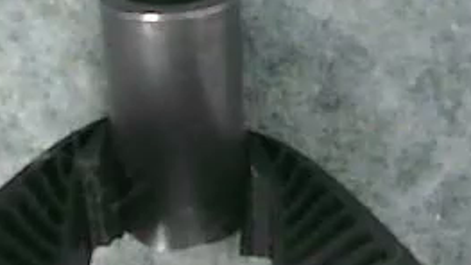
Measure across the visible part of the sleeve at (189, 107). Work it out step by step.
True span ≈ 1.8 cm
Endpoints: (108, 113), (242, 104)
Apparent span = sqrt((242 - 108)^2 + (113 - 104)^2) = 134 px
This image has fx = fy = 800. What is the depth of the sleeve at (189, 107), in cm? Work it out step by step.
Depth = focal length * true span / apparent span = 800 * 1.8 / 134 = 10.7 cm
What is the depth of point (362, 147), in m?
0.12
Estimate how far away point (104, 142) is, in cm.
11.2
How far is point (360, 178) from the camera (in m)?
0.13
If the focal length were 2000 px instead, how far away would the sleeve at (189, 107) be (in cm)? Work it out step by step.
Depth = focal length * true span / apparent span = 2000 * 1.8 / 134 = 26.9 cm
